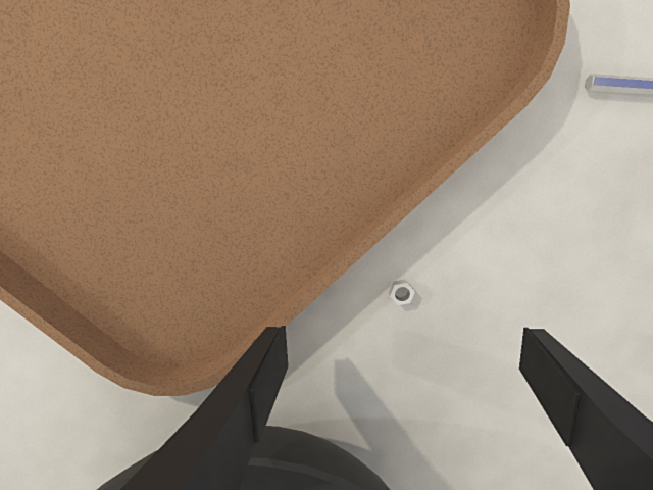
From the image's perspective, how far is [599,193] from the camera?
0.512 ft

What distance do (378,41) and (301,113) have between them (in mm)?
39

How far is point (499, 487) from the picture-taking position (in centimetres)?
19.4

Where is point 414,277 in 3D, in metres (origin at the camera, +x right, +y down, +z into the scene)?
(0.040, 0.014, 0.168)

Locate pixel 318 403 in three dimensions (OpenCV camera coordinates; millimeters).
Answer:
(-3, 75, 185)

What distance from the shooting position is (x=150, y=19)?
0.146 meters

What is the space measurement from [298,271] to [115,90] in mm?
96

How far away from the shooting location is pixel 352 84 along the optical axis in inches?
5.81

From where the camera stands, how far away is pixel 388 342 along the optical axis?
0.176m

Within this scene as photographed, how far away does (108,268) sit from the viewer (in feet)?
0.555

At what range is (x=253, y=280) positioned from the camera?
0.552ft

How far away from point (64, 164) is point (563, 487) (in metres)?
0.278

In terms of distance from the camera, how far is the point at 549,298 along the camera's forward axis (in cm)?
16.8
